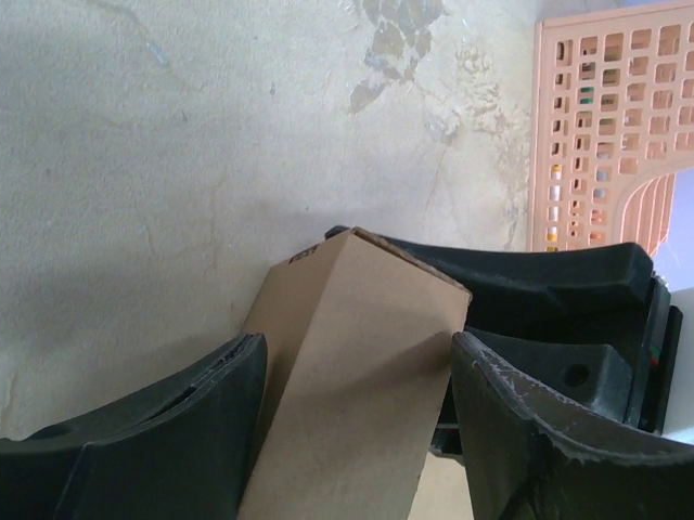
The side of the image the peach perforated file organizer at (682, 83) must move toward to reach the brown cardboard paper box at (359, 313) is the left.
The vertical direction in the picture that takes the brown cardboard paper box at (359, 313) to the peach perforated file organizer at (682, 83) is up.
toward the brown cardboard paper box at (359, 313), the camera-relative depth direction for the peach perforated file organizer at (682, 83): closer
